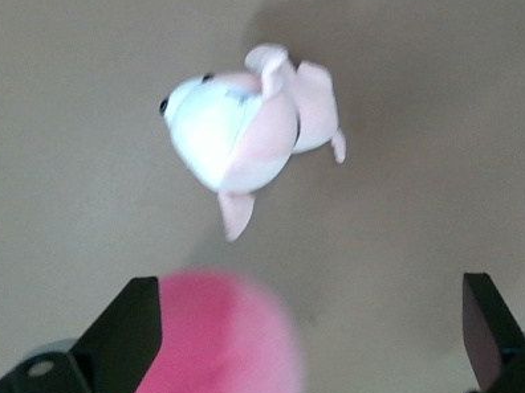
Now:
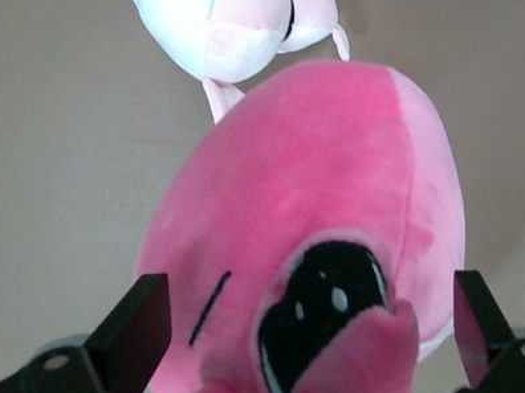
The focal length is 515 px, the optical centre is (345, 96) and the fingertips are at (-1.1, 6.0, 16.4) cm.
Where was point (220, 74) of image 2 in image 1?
[233, 190]
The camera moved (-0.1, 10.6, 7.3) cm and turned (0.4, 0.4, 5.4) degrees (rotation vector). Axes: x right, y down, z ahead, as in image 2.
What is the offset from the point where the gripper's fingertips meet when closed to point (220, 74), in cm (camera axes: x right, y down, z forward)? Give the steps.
In image 1: (233, 190)
Lens distortion: small
With the camera's turn undone = (233, 190) rotated by (-0.4, -0.4, -5.4) degrees = (239, 204)
Parallax in y = 204 − 74 = 130 px
Pixels from centre = 204 − 96 = 108 px
Depth = (focal length × move down − pixels from centre × move ahead) / parallax = (515 × 10.6 − 108 × 7.3) / 130 = (5459 − 788.4) / 130 = 4670.6 / 130 = 35.9 cm
Right of the camera = (x − centre x) × depth / focal length = (220 − 345) × 35.9 / 515 = -8.7 cm
Down from the camera = (y − centre y) × depth / focal length = (74 − 96) × 35.9 / 515 = -1.5 cm
Offset = (right, down, depth) − fingertips = (-8.7, -1.5, 35.9) − (-1.1, 6.0, 16.4) = (-7.6, -7.5, 19.5) cm
Between the fingers? no
